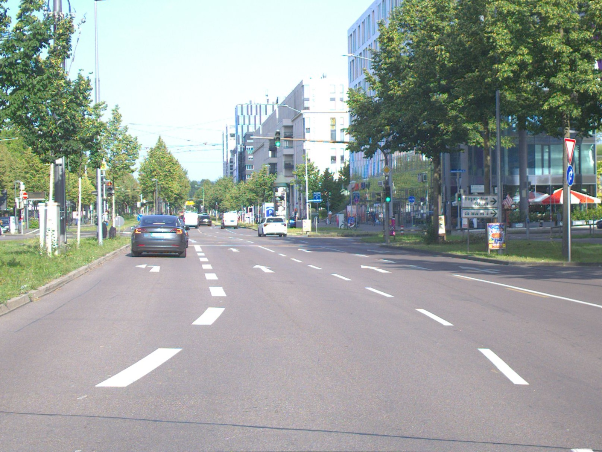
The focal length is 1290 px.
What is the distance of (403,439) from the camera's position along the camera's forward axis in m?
8.11

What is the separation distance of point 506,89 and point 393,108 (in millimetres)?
18566

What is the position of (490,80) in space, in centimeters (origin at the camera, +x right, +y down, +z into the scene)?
(595, -454, 4049)

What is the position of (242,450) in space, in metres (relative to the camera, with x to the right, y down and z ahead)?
(-0.35, 1.33, 7.69)

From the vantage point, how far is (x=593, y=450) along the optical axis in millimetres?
7728

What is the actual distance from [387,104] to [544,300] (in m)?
40.0

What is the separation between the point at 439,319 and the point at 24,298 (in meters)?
5.93

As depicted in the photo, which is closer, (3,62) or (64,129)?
(3,62)

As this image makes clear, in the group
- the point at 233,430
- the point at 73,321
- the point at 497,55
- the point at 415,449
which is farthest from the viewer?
the point at 497,55

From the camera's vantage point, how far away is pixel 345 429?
8.46 metres

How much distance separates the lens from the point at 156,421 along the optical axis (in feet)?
28.6

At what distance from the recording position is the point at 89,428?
838 cm

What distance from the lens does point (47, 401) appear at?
9.51 metres

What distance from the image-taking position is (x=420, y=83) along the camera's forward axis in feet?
164

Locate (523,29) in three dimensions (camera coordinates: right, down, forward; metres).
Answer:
(6.46, -5.66, 37.39)

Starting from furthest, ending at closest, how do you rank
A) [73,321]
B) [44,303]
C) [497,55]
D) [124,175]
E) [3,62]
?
[124,175], [497,55], [3,62], [44,303], [73,321]

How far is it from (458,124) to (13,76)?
36.6 metres

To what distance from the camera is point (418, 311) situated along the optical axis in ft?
61.3

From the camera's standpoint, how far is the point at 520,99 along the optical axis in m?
46.6

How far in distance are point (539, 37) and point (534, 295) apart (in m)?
17.8

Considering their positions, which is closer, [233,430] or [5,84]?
[233,430]

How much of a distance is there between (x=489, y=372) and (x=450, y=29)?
38.3 metres

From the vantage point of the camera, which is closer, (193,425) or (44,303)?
(193,425)
